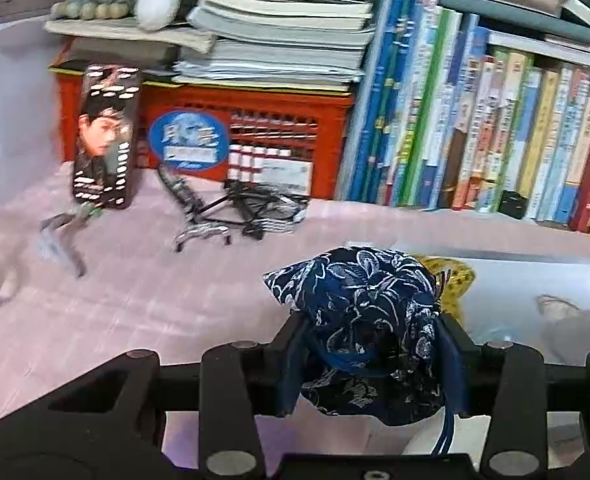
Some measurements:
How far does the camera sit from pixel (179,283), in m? Estimated at 0.43m.
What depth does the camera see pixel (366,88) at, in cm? Approximately 55cm.
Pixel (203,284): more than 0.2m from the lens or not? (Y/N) Y.
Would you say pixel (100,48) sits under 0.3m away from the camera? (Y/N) N.
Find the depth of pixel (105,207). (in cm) Estimated at 53cm.
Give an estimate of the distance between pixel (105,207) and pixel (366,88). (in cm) roughly 34cm
